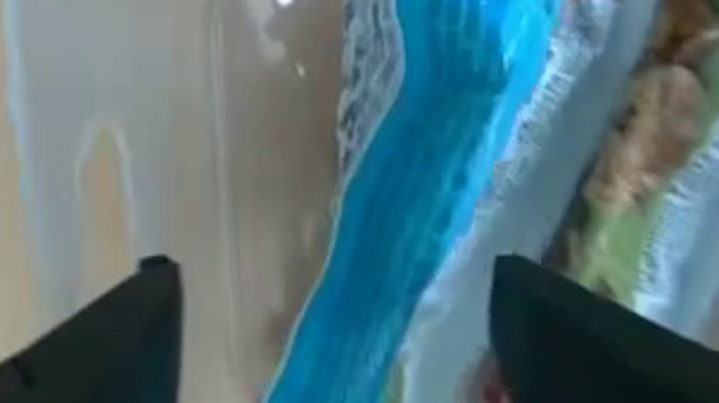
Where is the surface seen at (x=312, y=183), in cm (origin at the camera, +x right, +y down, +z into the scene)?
(-1.1, -0.4, 17.5)

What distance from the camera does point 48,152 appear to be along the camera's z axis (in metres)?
0.174

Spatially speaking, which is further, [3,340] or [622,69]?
[3,340]

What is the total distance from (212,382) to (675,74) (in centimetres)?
12.1

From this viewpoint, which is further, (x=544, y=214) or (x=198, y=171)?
(x=198, y=171)

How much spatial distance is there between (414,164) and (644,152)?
2.23 inches

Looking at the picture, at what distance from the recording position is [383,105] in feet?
0.373

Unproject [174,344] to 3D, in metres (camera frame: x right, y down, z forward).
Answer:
(-0.024, 0.018, 0.097)

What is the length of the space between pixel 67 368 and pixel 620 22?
117mm

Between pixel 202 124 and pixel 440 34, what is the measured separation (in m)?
0.081

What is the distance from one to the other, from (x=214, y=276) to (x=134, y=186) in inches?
1.11

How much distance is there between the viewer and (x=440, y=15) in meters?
0.107

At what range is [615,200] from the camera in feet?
0.484

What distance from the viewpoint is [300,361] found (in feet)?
0.397

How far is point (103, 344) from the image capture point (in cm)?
7.6

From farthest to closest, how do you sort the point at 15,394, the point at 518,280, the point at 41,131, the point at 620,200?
the point at 41,131 > the point at 620,200 > the point at 518,280 > the point at 15,394

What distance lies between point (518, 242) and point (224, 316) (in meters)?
0.072

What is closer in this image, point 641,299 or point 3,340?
point 641,299

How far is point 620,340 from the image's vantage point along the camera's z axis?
82 millimetres

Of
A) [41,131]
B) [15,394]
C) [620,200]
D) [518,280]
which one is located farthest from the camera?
[41,131]

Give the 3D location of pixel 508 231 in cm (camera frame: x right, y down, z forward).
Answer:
(2.8, 0.5, 15.1)

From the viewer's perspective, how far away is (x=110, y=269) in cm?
18.0

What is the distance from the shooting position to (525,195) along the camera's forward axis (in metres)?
0.149
